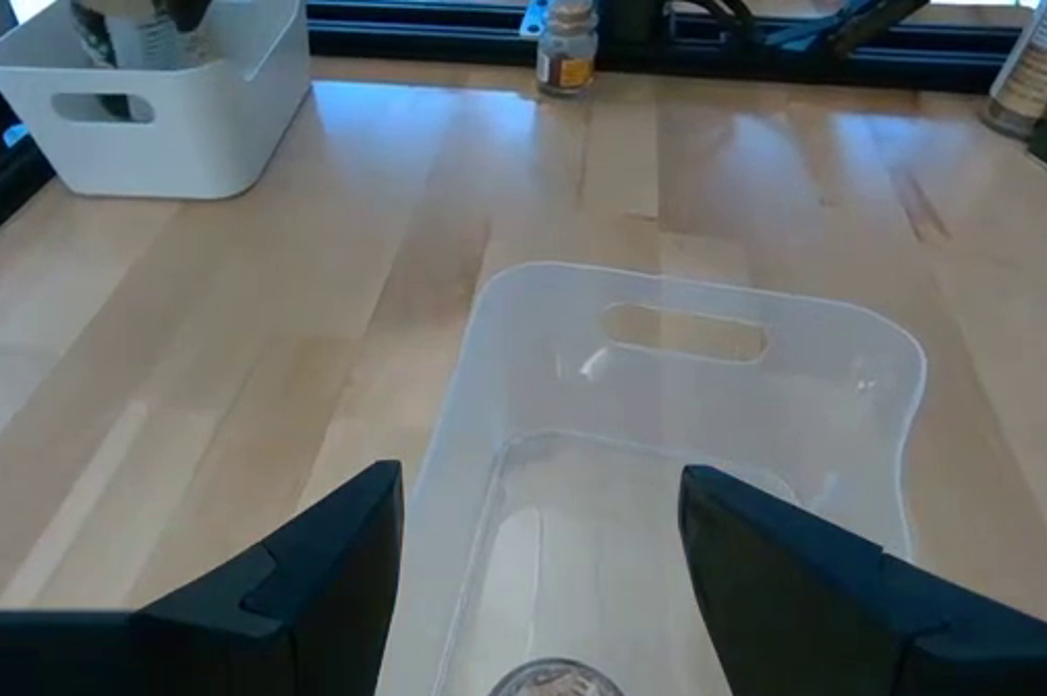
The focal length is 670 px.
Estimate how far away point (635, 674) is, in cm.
21.9
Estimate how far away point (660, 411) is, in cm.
28.1
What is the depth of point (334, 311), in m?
0.339
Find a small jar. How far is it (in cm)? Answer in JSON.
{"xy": [567, 48], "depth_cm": 46.3}
